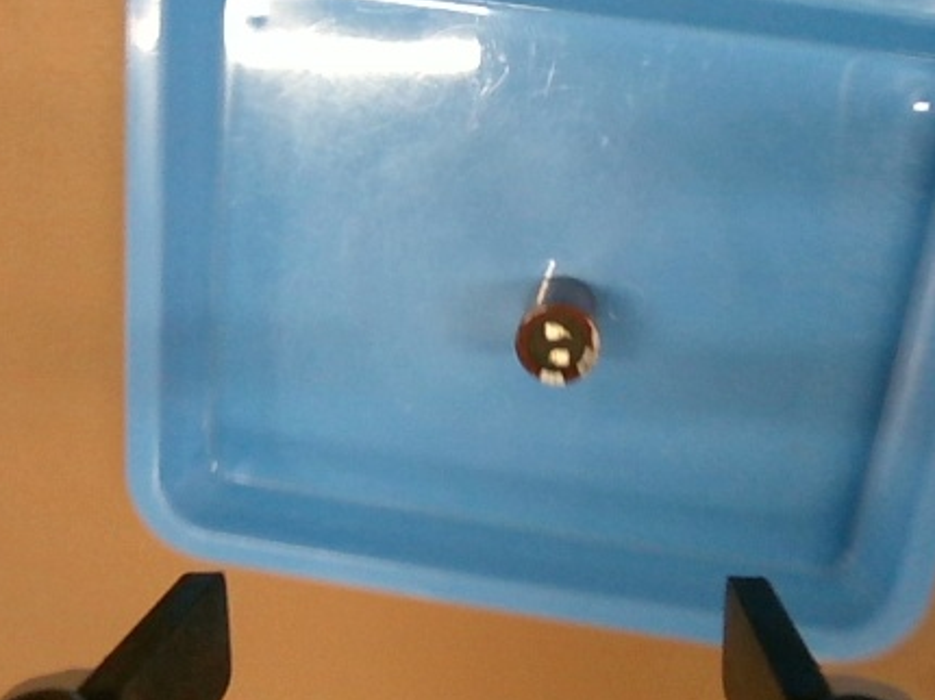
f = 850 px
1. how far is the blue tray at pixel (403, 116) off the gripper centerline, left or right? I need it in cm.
Left: 4.0 centimetres
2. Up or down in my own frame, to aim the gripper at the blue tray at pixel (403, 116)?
Up
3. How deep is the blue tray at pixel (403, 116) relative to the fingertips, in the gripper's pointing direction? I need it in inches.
Approximately 7.1 inches
